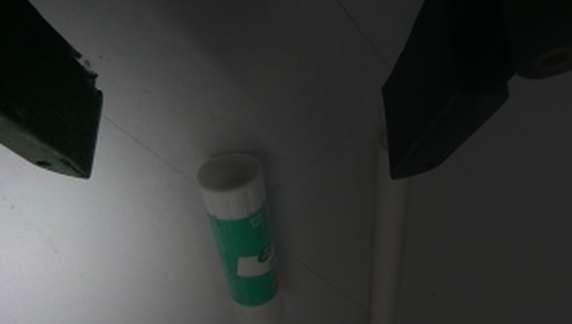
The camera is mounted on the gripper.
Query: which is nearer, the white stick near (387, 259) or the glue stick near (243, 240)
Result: The glue stick is closer to the camera.
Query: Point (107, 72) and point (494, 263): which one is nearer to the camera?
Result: point (107, 72)
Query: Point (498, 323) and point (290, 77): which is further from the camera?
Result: Point (498, 323) is deeper.
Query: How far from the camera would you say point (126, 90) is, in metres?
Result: Looks like 0.150 m.
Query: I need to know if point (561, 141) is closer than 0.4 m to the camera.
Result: yes
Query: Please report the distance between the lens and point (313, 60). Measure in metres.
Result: Around 0.144 m.
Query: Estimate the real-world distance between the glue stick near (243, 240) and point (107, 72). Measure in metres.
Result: About 0.081 m apart.
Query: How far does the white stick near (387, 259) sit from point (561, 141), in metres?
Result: roughly 0.088 m
